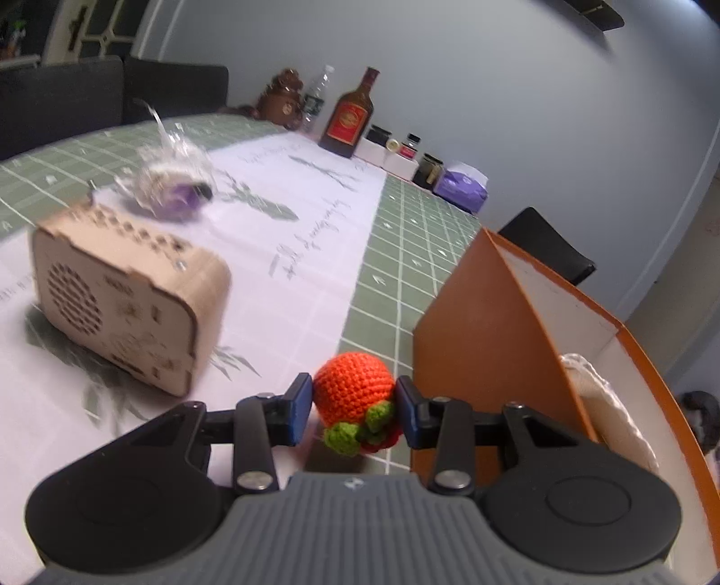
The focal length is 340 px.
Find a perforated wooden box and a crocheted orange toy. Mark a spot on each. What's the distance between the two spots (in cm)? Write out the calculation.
Perforated wooden box: at (131, 291), depth ≈ 12.2 cm
Crocheted orange toy: at (353, 386), depth ≈ 13.9 cm
Offset in the image plane ≈ 10.4 cm
Depth offset = 13.9 − 12.2 = 1.7 cm
Distance = √(offset in the image plane² + depth offset²) = √(10.4² + 1.7²) = 10.5 cm
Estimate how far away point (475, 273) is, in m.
0.233
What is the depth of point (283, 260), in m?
0.314
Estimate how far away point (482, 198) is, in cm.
91.0
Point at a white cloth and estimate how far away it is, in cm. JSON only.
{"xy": [293, 254], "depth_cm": 33.0}
